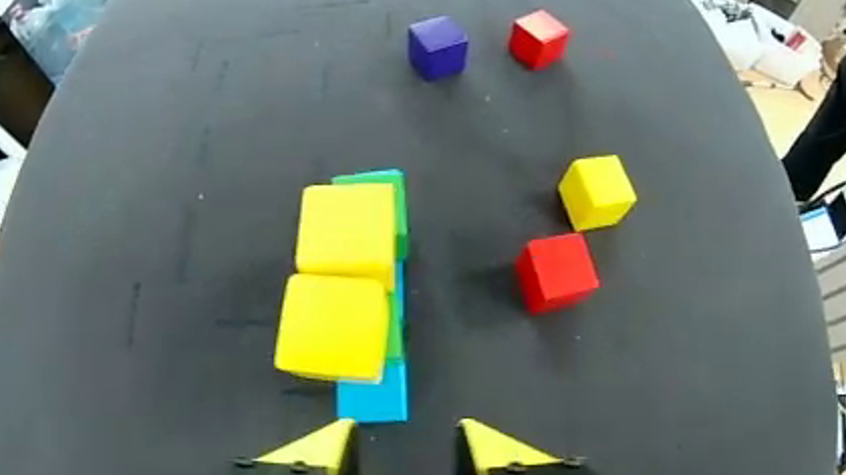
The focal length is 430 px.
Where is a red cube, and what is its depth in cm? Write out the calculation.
Location: (554, 266)
Endpoints: (544, 238), (567, 305)
Span in pixels = sqrt((567 - 544)^2 + (305 - 238)^2) = 71 px
Actual span: about 3.5 cm
Depth = focal length * actual span / span in pixels = 430 * 3.5 / 71 = 21.2 cm
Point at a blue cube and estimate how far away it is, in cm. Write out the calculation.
Location: (379, 401)
Endpoints: (337, 391), (405, 391)
Span in pixels = 405 - 337 = 68 px
Actual span: about 3.0 cm
Depth = focal length * actual span / span in pixels = 430 * 3.0 / 68 = 19.0 cm
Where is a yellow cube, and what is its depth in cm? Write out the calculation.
Location: (335, 317)
Endpoints: (280, 322), (388, 333)
Span in pixels = sqrt((388 - 280)^2 + (333 - 322)^2) = 109 px
Actual span: about 3.5 cm
Depth = focal length * actual span / span in pixels = 430 * 3.5 / 109 = 13.8 cm
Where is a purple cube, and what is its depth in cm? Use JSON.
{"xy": [438, 43], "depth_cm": 25.1}
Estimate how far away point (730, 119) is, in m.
0.272
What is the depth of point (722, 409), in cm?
19.7
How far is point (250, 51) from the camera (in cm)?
29.5
